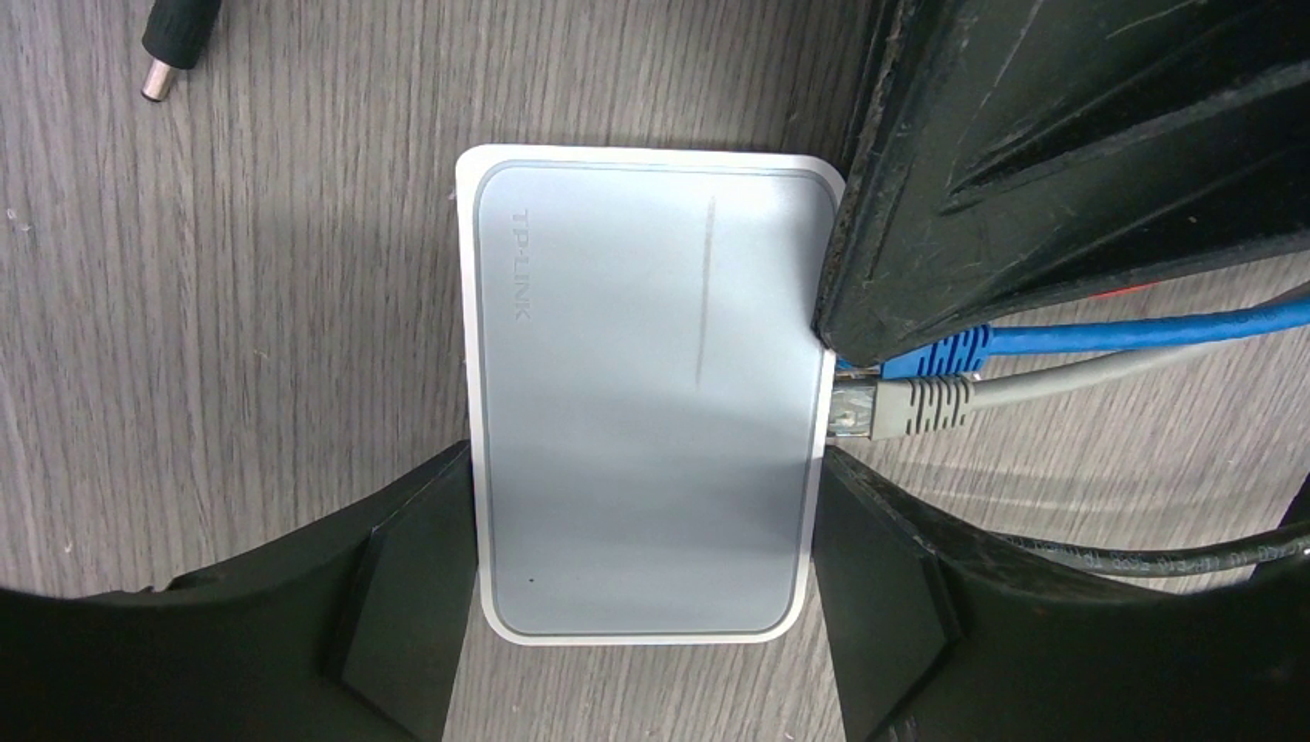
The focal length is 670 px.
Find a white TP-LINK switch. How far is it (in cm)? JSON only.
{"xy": [641, 388], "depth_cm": 12.5}
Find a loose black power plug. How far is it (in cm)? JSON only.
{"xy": [170, 47], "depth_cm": 11.3}
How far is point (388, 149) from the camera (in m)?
0.13
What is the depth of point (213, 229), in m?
0.13
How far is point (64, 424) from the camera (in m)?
0.14
